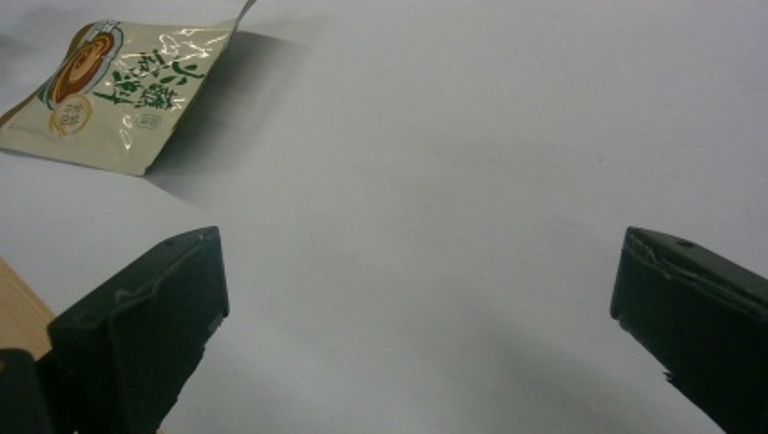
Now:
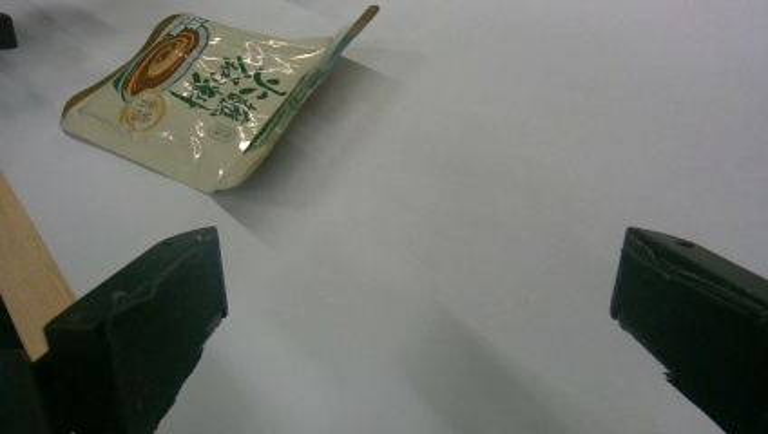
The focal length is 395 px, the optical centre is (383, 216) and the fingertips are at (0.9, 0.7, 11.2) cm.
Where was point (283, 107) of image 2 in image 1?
[201, 87]
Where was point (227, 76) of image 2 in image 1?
[146, 70]
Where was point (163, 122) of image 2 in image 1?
[91, 121]
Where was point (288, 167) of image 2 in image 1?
[211, 138]
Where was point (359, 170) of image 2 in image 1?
[277, 129]
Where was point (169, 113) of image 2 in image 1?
[95, 112]
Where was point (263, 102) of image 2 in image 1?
[183, 87]
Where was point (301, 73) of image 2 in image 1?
[215, 55]
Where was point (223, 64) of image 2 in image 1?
[141, 59]
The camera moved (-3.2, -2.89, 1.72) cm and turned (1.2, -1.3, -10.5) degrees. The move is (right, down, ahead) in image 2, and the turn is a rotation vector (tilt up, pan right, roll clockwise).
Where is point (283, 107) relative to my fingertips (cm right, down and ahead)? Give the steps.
Match in image 1: (201, 87)
Lens distortion: small
With the camera's turn undone = (201, 87) rotated by (-1.2, 1.3, 10.5) degrees = (238, 68)
Shift in x = 238 - 283 = -45 px
Pixels from centre = 238 - 383 = -145 px
Depth = (focal length * move right - pixels from centre * move ahead) / shift = (395 * (-3.2) - (-145) * 1.72) / (-45) = (-1264 - (-249.4)) / (-45) = -1014.6 / (-45) = 22.5 cm
Right of the camera = (x - centre x) * depth / focal length = (283 - 383) * 22.5 / 395 = -5.7 cm
Down from the camera = (y - centre y) * depth / focal length = (107 - 216) * 22.5 / 395 = -6.2 cm
Offset = (right, down, depth) - fingertips = (-5.7, -6.2, 22.5) - (0.9, 0.7, 11.2) = (-6.6, -6.9, 11.3) cm
If I closed now, would that point be between the fingertips? no
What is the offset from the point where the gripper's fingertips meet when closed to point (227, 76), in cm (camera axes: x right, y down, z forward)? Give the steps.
Match in image 1: (146, 70)
Lens distortion: small
With the camera's turn undone = (146, 70) rotated by (-1.2, 1.3, 10.5) degrees = (189, 42)
Shift in x = 189 - 227 = -38 px
Pixels from centre = 189 - 383 = -194 px
Depth = (focal length * move right - pixels from centre * move ahead) / shift = (395 * (-3.2) - (-194) * 1.72) / (-38) = (-1264 - (-333.68)) / (-38) = -930.32 / (-38) = 24.5 cm
Right of the camera = (x - centre x) * depth / focal length = (227 - 383) * 24.5 / 395 = -9.7 cm
Down from the camera = (y - centre y) * depth / focal length = (76 - 216) * 24.5 / 395 = -8.7 cm
Offset = (right, down, depth) - fingertips = (-9.7, -8.7, 24.5) - (0.9, 0.7, 11.2) = (-10.6, -9.4, 13.3) cm
If I closed now, would that point be between the fingertips? no
